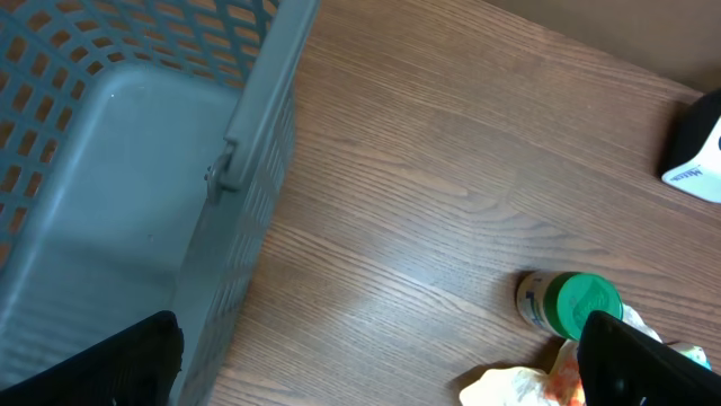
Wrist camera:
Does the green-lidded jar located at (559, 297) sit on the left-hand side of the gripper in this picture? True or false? False.
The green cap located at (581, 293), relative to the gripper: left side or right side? Right.
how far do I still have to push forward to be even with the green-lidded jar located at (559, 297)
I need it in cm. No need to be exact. Approx. 20 centimeters.
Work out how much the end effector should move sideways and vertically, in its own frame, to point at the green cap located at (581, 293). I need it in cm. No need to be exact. 21 centimeters right / 16 centimeters down.
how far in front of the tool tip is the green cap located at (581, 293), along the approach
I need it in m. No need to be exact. Approx. 0.20 meters.
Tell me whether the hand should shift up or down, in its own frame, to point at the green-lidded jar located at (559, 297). Down.
